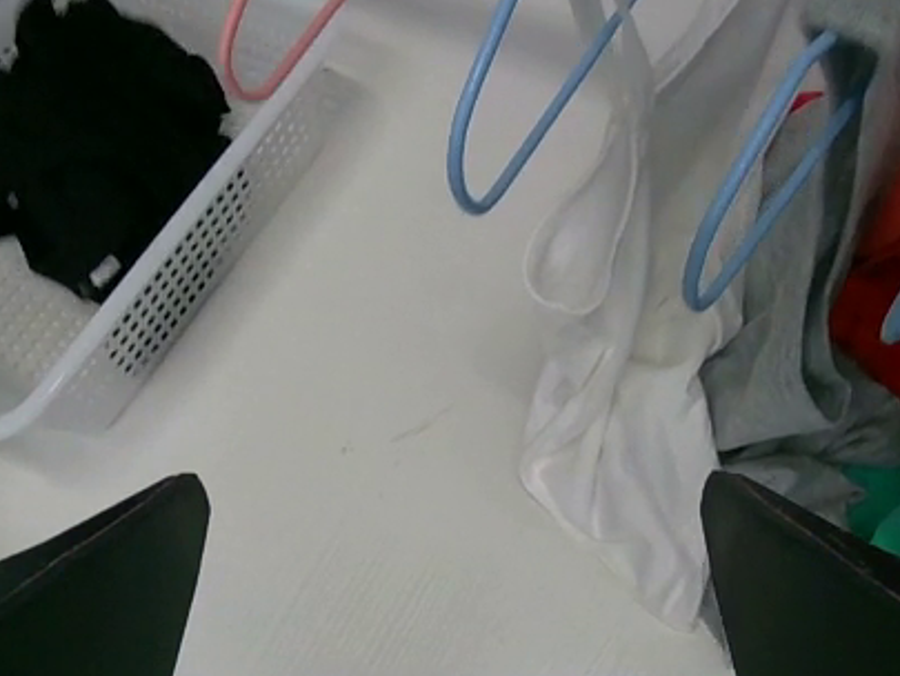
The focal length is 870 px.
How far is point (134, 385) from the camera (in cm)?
57.3
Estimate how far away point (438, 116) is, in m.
0.635
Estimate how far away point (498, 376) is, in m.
0.539
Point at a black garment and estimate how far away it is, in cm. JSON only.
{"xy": [96, 134], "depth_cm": 57.1}
